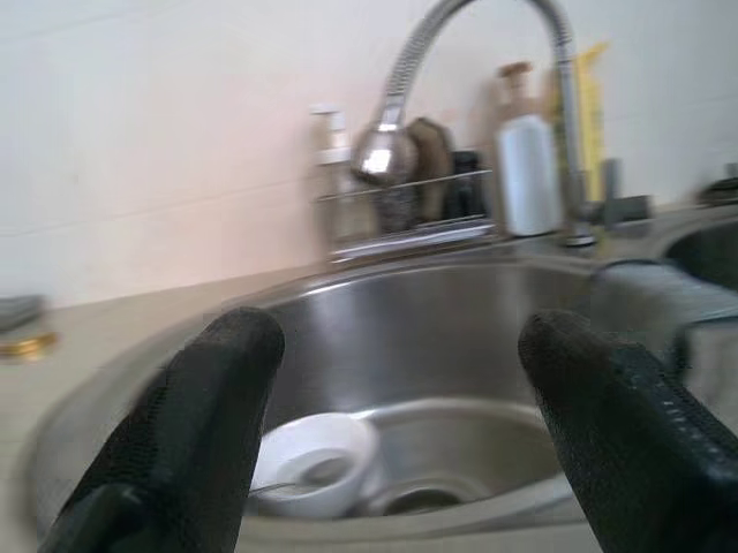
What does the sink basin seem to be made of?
It seems to be made of stainless steel.
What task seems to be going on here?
Picking up or washing dishes
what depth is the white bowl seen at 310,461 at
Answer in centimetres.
Roughly 45.0 cm.
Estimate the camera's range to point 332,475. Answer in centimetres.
Roughly 43.2 cm.
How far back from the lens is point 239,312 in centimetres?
Roughly 9.7 cm.
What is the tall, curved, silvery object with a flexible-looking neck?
A kitchen faucet
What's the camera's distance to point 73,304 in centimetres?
Roughly 67.5 cm.
